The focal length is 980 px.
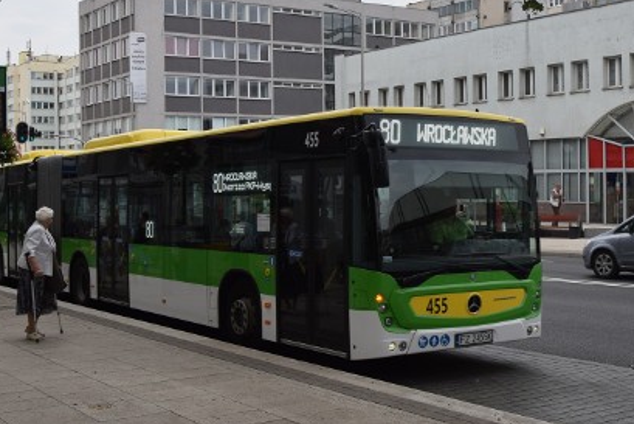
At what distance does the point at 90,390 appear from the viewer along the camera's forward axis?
891 centimetres

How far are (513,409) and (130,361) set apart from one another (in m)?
4.11

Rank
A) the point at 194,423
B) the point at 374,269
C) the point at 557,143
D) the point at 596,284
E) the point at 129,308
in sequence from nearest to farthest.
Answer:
the point at 194,423, the point at 374,269, the point at 129,308, the point at 596,284, the point at 557,143

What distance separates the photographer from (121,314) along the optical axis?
16351 mm

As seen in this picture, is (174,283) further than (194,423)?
Yes

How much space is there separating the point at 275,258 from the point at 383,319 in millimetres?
1974

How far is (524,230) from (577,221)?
27.2 m

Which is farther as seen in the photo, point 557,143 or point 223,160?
point 557,143

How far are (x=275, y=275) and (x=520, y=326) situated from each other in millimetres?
2797

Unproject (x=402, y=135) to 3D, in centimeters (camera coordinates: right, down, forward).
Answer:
(89, -79, 1014)

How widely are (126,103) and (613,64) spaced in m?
44.7

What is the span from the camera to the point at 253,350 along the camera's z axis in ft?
36.9

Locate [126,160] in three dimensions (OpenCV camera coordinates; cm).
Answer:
(-298, -80, 1539)

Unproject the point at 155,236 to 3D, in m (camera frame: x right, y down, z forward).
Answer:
(-2.33, 0.36, 14.23)

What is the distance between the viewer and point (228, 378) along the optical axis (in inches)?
368

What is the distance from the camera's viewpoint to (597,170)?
43.6 metres

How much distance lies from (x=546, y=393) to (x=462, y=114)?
10.3 feet

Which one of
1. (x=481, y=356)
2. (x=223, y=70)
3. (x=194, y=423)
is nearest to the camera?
(x=194, y=423)

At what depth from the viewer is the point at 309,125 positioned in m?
10.8

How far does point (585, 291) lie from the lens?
1844cm

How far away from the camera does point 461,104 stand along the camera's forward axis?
2061 inches

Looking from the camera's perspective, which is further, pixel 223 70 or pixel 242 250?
pixel 223 70

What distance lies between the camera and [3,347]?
1184cm
